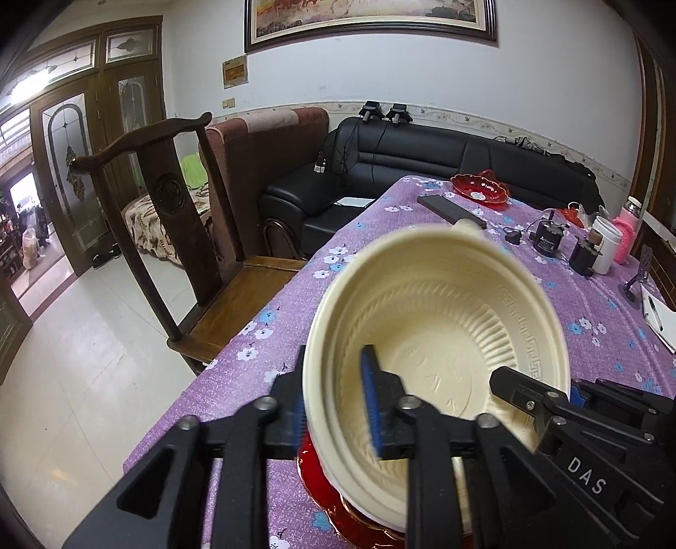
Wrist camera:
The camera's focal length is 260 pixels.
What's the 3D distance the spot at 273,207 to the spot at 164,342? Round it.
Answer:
97 centimeters
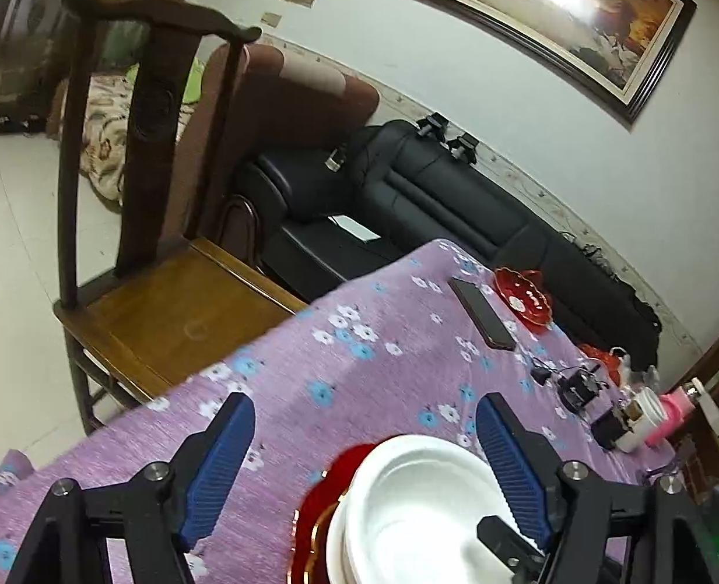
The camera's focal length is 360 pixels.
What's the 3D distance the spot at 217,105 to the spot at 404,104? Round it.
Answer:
137 centimeters
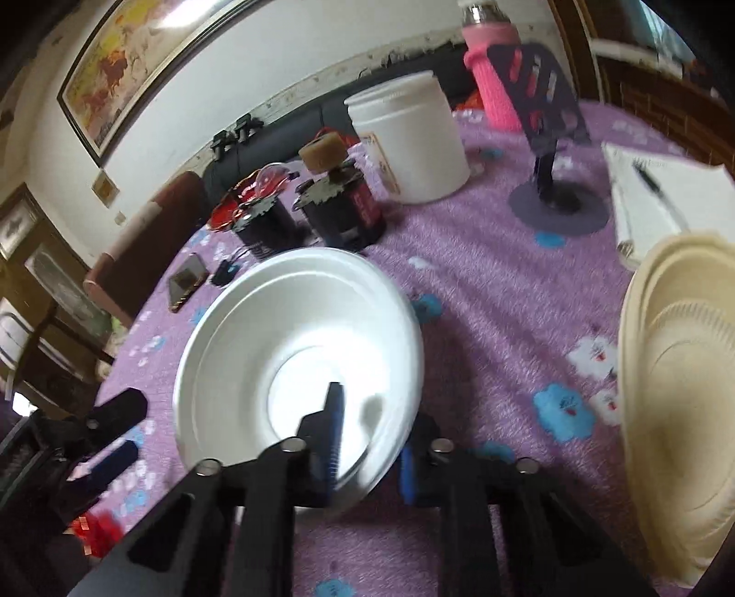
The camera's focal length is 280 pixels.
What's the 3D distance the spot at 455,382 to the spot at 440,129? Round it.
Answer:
19 centimeters
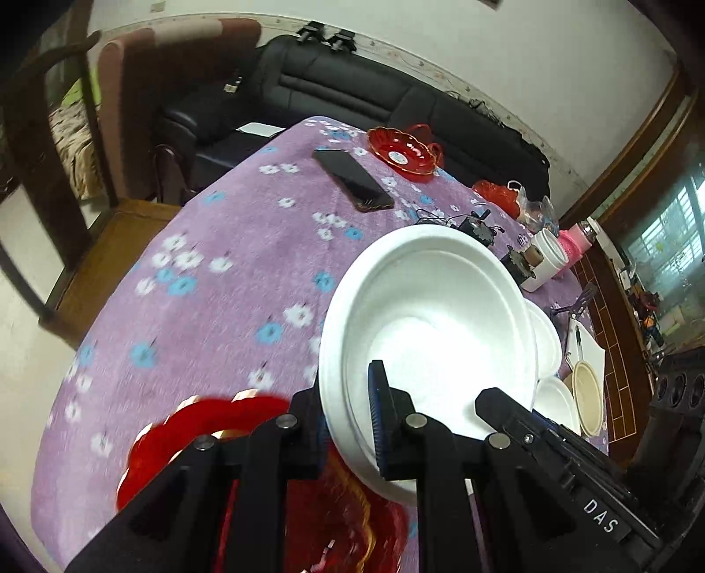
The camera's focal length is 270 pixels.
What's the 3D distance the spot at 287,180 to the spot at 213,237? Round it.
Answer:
15 centimeters
